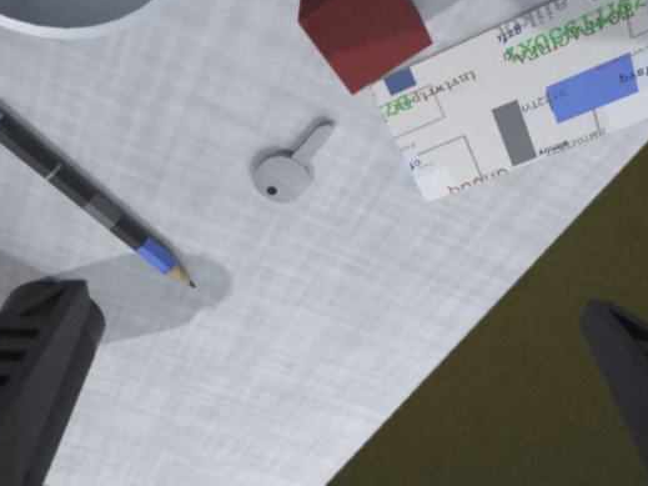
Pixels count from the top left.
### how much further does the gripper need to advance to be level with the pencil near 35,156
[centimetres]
Roughly 9.9 centimetres.

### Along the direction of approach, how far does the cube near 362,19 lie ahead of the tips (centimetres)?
Looks like 7.3 centimetres.

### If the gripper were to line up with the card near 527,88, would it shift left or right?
Confirmed: right.

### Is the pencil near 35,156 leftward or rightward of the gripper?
Left, judging by the image.

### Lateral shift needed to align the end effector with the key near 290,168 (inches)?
About 0.4 inches left, I think.

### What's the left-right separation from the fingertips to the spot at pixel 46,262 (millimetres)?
It comes to 115 millimetres left.

